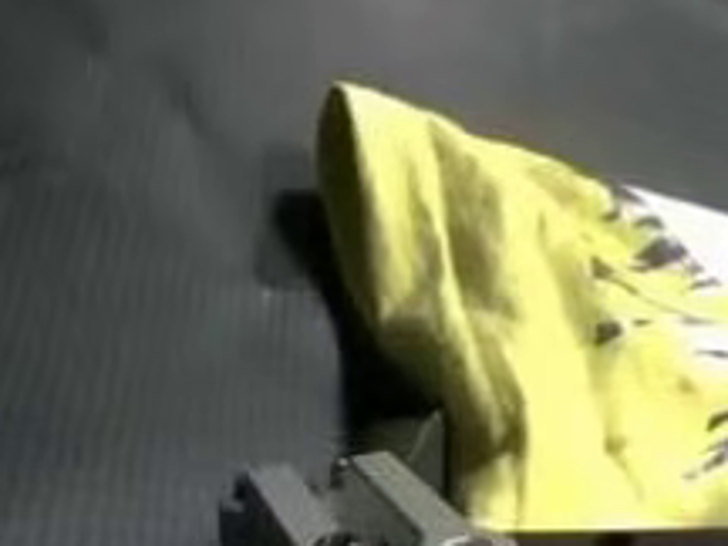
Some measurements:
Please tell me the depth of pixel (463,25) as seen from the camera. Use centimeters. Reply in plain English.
The range from the camera to pixel (463,25) is 30.2 centimeters.
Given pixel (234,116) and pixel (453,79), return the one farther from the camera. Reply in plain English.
From the camera's viewpoint, the farther of pixel (234,116) and pixel (453,79) is pixel (453,79).
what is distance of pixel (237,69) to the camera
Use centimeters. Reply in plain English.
The image puts pixel (237,69) at a depth of 25.8 centimeters.
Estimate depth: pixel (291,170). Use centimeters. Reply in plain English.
From where the picture was taken, pixel (291,170) is about 24.8 centimeters away.
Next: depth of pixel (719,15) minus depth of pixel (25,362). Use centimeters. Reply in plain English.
Measured from the camera, pixel (719,15) sits behind pixel (25,362) by 16.7 centimeters.
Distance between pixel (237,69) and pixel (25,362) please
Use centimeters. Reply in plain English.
In the real scene, pixel (237,69) and pixel (25,362) are separated by 8.7 centimeters, point to point.
